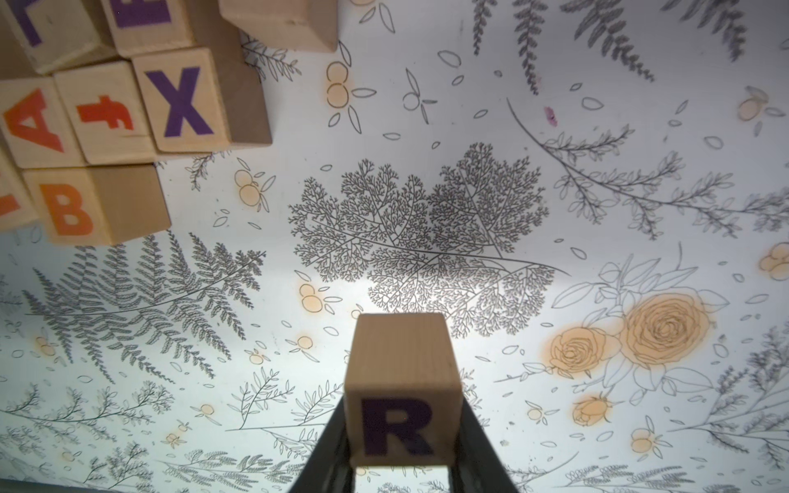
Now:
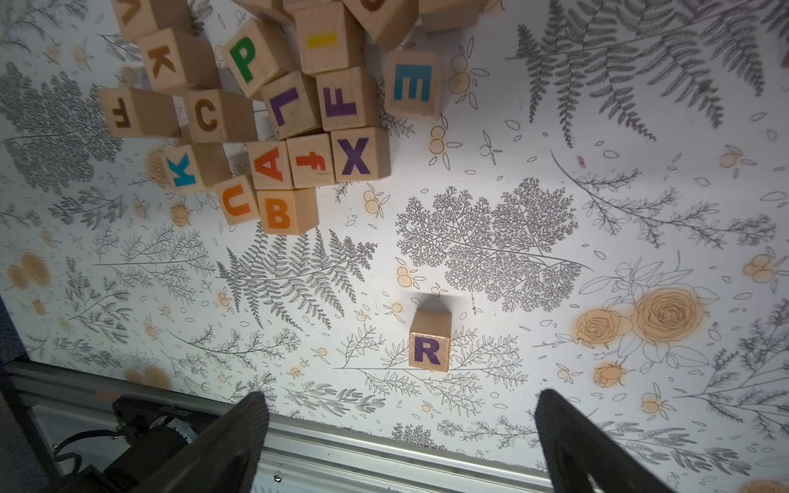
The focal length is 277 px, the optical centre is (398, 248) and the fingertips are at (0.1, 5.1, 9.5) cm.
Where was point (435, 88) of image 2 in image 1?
out of view
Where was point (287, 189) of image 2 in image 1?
[76, 166]
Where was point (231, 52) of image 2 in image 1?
out of view
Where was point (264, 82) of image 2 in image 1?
out of view
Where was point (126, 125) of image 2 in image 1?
out of view
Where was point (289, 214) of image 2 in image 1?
[88, 210]
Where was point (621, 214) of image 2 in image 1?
[606, 194]
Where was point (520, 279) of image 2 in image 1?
[472, 292]
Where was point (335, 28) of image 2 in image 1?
out of view
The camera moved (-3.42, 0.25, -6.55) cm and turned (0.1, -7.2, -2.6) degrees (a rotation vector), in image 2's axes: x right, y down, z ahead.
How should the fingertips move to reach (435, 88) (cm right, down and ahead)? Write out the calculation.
Match in image 1: out of view, so can't triangulate
Estimated depth: about 15.1 cm
Right of the camera: about 2.0 cm
Down from the camera: about -8.1 cm
From the fingertips = (right, down, depth) - fingertips = (2.0, -8.1, 15.1) - (0.1, 5.1, 9.5) = (1.9, -13.2, 5.6) cm
Between the fingers? no
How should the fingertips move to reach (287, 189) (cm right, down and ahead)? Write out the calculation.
Match in image 1: (76, 166)
Lens distortion: small
Without the rotation = (76, 166) rotated by (-0.1, 7.2, 2.6) degrees = (151, 164)
Shift in x = 151 - 287 = -136 px
Pixels from centre = 151 - 398 = -247 px
Depth = (focal length * move right - pixels from centre * move ahead) / shift = (277 * (-3.42) - (-247) * (-6.55)) / (-136) = (-947.34 - 1617.85) / (-136) = -2565.19 / (-136) = 18.9 cm
Right of the camera: about -7.6 cm
Down from the camera: about -3.8 cm
From the fingertips = (right, down, depth) - fingertips = (-7.6, -3.8, 18.9) - (0.1, 5.1, 9.5) = (-7.7, -8.9, 9.4) cm
Between the fingers? no
